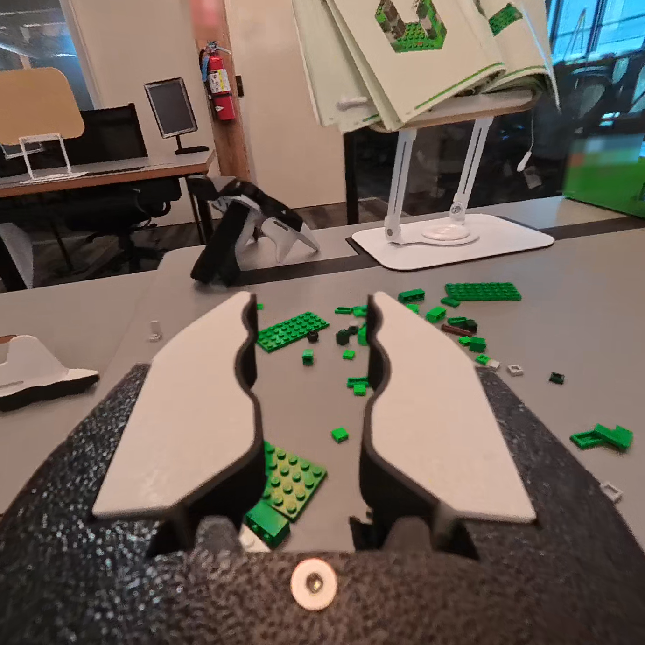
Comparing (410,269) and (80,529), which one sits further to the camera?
(410,269)

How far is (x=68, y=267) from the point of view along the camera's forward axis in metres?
2.657

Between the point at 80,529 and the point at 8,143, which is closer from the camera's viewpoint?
the point at 80,529

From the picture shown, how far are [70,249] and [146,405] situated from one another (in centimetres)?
371.1

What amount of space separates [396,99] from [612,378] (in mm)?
267

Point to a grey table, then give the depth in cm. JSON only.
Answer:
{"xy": [589, 311], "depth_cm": 33.5}

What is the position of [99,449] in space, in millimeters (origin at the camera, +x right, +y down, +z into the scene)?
(-42, 24, 70)

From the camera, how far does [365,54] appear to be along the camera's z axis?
0.314 m

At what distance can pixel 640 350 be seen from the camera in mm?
281

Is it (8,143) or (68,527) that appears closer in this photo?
(68,527)

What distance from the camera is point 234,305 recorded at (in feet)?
0.378

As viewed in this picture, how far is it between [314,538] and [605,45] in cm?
595.3

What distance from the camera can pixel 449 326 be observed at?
12.49 inches

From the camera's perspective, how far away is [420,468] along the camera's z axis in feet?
0.227

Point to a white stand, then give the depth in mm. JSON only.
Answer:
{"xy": [506, 247], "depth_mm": 473}

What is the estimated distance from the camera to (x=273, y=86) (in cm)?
330.9

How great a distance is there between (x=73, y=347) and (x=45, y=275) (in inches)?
109.46

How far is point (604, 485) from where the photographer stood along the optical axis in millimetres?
188

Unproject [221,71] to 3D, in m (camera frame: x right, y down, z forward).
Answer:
(-0.550, -1.370, 2.040)
